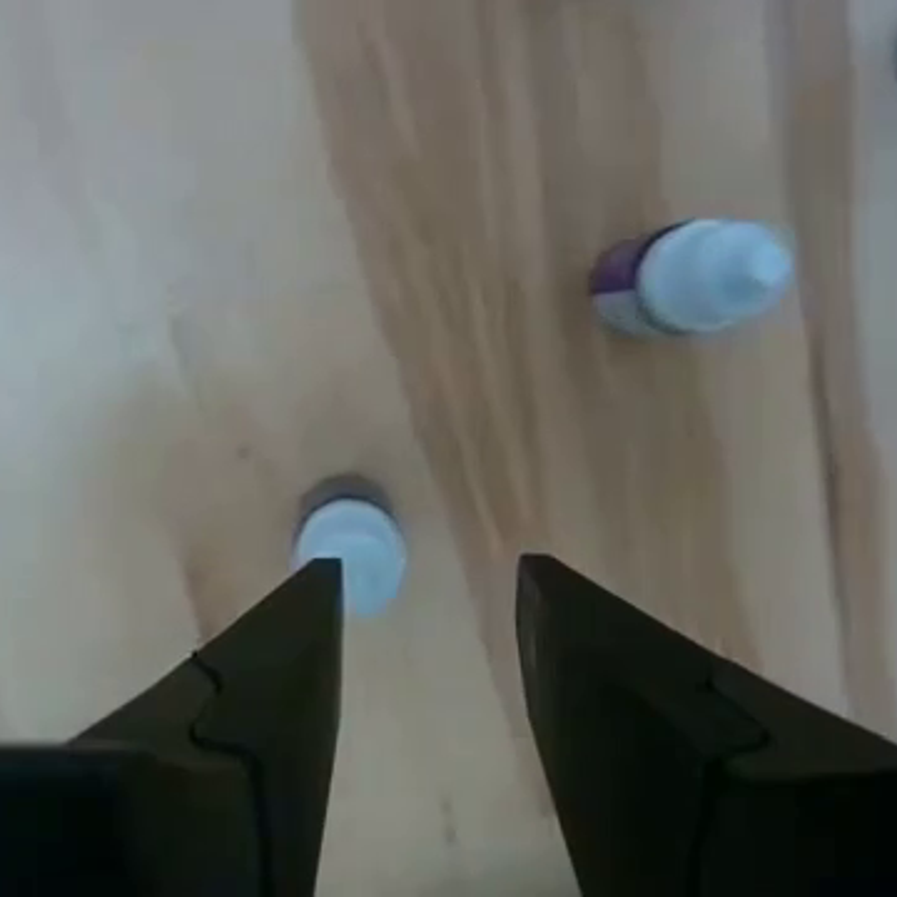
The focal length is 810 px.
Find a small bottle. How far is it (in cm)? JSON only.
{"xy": [686, 282], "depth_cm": 12.6}
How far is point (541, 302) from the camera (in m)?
0.16
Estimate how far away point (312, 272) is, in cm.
15.8
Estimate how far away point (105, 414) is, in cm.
16.0
